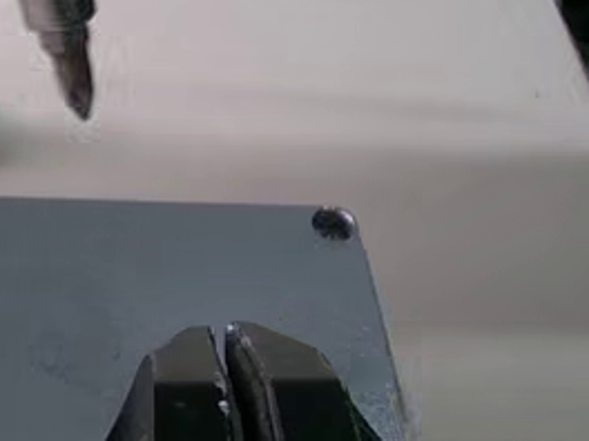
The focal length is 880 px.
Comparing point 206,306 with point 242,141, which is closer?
point 206,306

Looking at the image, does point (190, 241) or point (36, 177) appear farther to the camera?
point (36, 177)

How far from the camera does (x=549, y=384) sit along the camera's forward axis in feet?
0.736

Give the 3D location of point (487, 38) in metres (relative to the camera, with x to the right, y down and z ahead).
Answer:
(0.063, -0.060, 0.313)

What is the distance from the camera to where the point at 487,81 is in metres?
0.299

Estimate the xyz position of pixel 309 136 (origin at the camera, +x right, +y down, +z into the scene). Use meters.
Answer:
(0.003, -0.024, 0.263)

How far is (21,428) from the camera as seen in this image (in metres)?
0.122

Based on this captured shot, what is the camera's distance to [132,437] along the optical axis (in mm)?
72

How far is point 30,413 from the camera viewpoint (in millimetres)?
124

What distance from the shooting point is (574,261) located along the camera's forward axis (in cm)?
25.4

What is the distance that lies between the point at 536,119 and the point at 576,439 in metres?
0.112

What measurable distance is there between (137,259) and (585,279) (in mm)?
147

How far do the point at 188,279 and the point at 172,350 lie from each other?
0.058m

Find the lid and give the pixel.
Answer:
[137,341]

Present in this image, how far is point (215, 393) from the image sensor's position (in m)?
0.076

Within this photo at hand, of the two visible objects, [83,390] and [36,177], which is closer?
[83,390]

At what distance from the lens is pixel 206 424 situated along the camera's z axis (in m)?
0.071
